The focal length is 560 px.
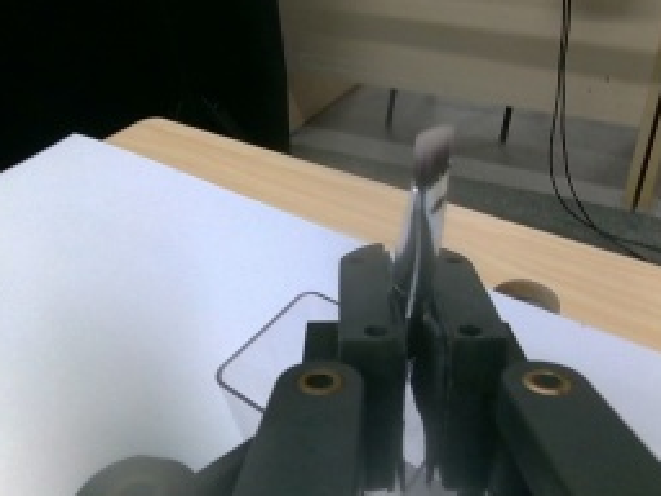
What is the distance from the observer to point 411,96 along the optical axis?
2134 mm

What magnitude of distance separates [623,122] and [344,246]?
3.878 ft

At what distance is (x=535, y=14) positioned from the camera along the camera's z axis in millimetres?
1305

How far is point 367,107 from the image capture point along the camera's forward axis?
2119 mm

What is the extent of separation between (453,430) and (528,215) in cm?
152.3

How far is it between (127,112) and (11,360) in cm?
96.7

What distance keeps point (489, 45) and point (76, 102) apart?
3.210 ft

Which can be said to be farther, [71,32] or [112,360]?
[71,32]

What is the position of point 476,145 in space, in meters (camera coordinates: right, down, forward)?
(0.477, -0.332, 1.813)

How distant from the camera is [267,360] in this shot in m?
0.241

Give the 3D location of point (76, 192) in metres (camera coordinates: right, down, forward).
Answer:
(-0.248, -0.054, 0.559)

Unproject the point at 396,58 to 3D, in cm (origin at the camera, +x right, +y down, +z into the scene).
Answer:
(18.9, -53.9, 159.3)

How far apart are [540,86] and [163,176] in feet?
3.728

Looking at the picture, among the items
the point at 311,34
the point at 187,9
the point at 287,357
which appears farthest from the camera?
the point at 311,34

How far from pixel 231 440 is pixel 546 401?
281 mm

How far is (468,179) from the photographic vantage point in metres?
1.679

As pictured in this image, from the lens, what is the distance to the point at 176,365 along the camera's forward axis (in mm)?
368

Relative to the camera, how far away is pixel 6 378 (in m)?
0.379

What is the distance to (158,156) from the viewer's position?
2.125 ft

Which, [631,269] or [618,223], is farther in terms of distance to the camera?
[618,223]

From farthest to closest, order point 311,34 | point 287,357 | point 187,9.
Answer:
1. point 311,34
2. point 187,9
3. point 287,357

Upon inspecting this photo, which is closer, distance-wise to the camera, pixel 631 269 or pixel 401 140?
pixel 631 269

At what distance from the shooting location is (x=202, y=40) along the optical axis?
4.287 ft
